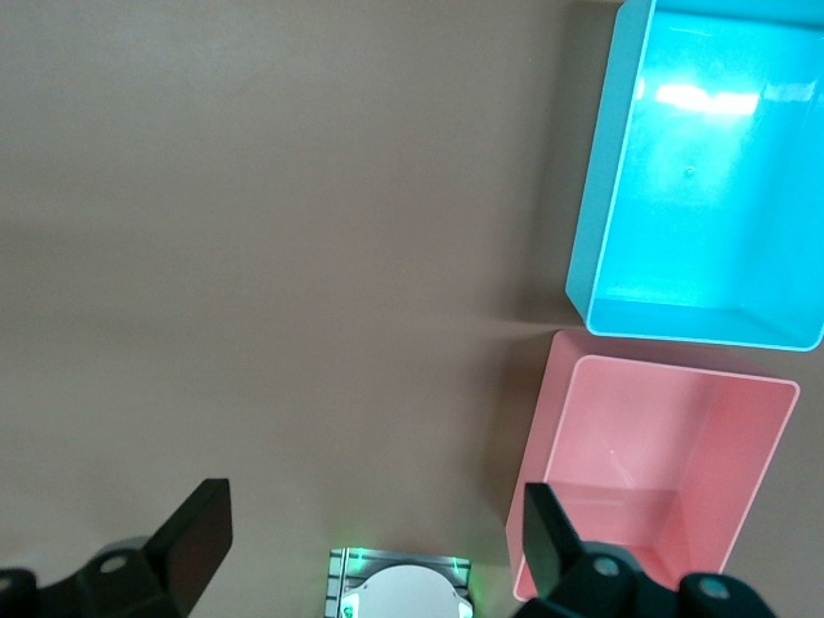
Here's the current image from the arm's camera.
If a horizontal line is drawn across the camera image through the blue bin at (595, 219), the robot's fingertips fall below it.
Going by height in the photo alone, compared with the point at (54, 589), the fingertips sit higher.
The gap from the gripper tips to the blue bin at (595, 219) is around 38.8cm.
